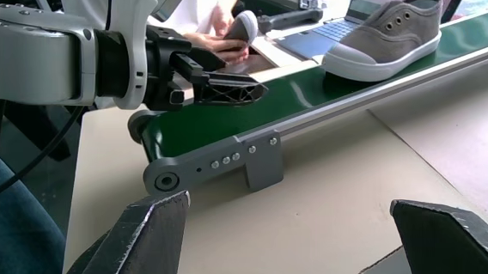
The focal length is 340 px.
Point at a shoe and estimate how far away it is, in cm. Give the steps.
Location: (399, 33)
Opposite edges: (332, 73), (441, 8)
Apparent size = √((441 - 332)² + (73 - 8)²) = 127 px
True size ≈ 14.1 cm
Depth = focal length · true size / apparent size = 340 · 14.1 / 127 = 37.7 cm
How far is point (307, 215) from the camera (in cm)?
31.9
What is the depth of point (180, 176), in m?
0.298
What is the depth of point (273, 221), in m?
0.317
